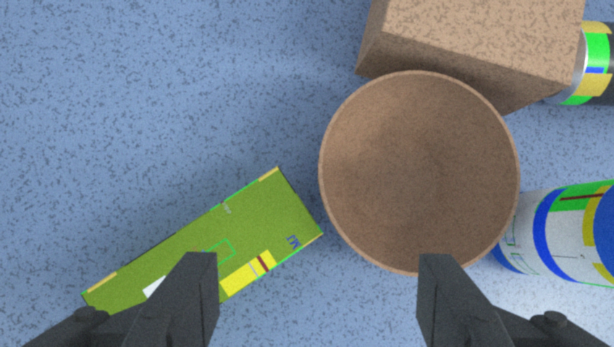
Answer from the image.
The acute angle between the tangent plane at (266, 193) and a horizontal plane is 0 deg.
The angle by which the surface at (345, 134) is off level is 57 deg.
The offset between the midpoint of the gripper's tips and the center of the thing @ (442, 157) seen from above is 8.5 cm.
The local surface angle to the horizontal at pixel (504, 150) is 82 deg.
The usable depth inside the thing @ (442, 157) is 4.9 cm.
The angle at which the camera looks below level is 81 deg.
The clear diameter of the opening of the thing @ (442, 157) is 10.9 cm.
